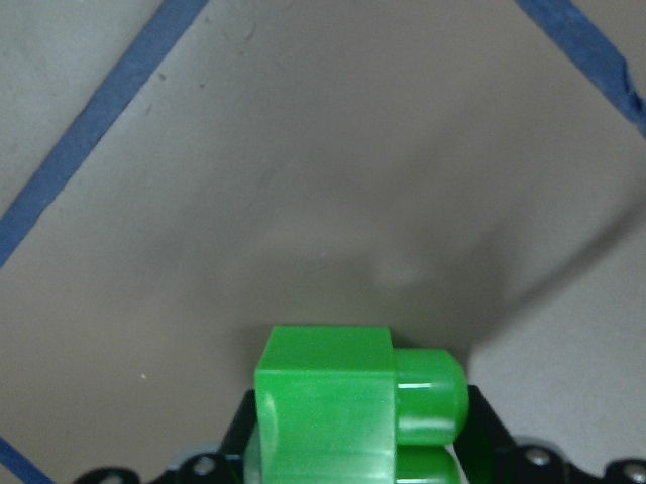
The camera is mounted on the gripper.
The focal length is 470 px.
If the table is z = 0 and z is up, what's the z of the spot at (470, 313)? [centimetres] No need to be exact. It's 0 cm up.
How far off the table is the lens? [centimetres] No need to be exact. It's 14 cm up.
